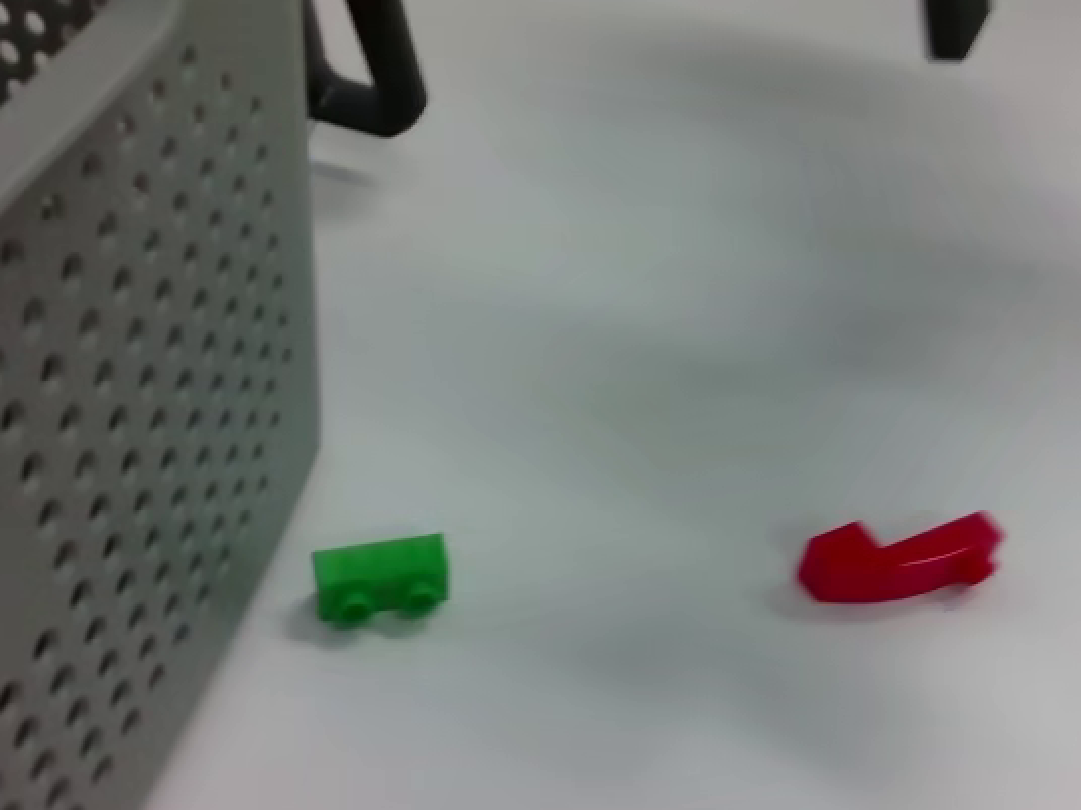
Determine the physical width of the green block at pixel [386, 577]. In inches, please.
0.6 in
